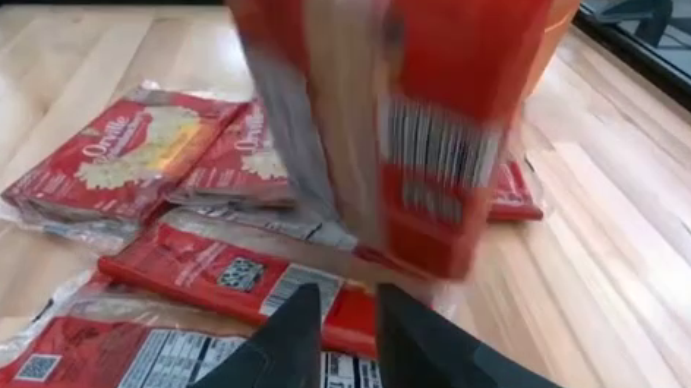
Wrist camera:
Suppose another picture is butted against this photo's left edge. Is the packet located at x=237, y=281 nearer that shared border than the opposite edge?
yes
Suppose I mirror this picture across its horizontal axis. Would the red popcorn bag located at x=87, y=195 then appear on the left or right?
left
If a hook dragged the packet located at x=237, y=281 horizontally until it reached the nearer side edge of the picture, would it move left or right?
left
